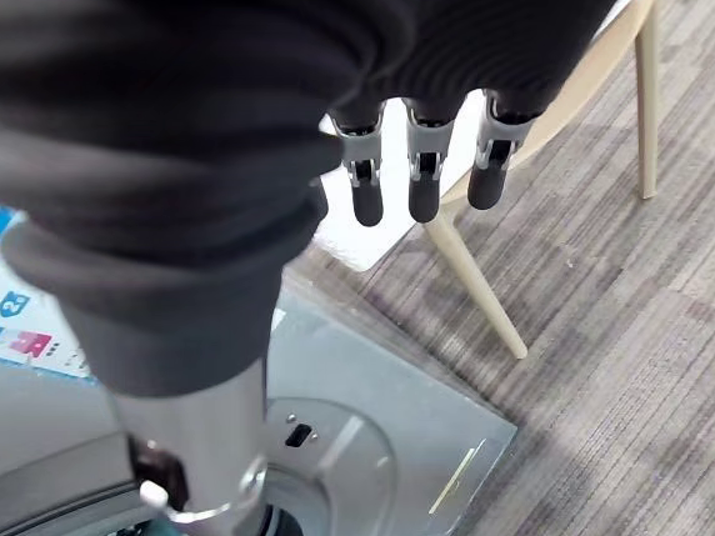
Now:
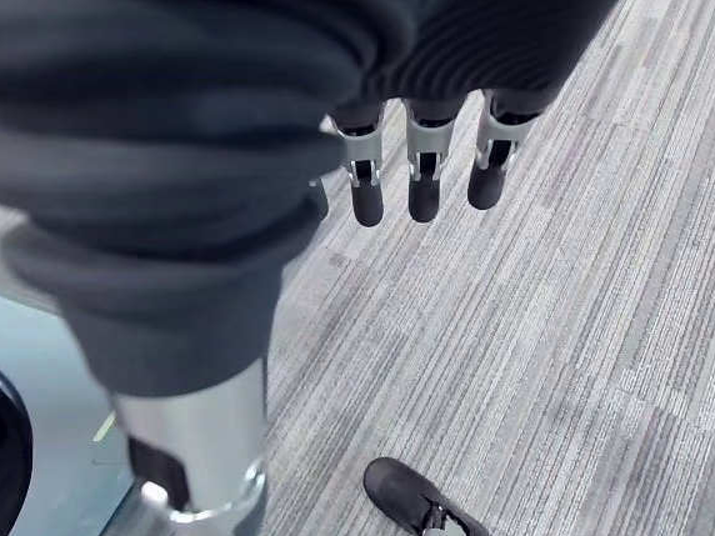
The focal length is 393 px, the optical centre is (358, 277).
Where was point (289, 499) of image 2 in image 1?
out of view
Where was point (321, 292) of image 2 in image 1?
[684, 359]
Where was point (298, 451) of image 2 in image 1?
out of view
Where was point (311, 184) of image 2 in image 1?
on the gripper
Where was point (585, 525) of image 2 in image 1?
out of view
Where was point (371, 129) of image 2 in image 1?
on the gripper
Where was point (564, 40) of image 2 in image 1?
on the gripper
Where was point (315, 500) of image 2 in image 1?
out of view
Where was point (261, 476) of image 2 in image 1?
on the gripper
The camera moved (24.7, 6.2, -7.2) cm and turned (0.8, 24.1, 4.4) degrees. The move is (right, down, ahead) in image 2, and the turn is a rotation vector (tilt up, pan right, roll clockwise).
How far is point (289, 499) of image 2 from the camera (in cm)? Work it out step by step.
Same point in image 1: out of view, so can't triangulate
Depth by eye ≈ 56.0 cm
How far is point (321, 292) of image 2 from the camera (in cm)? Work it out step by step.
Same point in image 1: (684, 359)
Lens distortion: small
With the camera's turn undone = (684, 359) rotated by (-0.8, -24.1, -4.4) degrees = (472, 333)
Parallax in x = 472 − 321 = 151 px
Pixels from centre = 472 − 358 = 114 px
Depth = (focal length × move right − pixels from centre × move ahead) ÷ parallax = (393 × 24.7 − 114 × (-7.2)) ÷ 151 = (9707.1 − (-820.8)) ÷ 151 = 10527.9 ÷ 151 = 69.7 cm
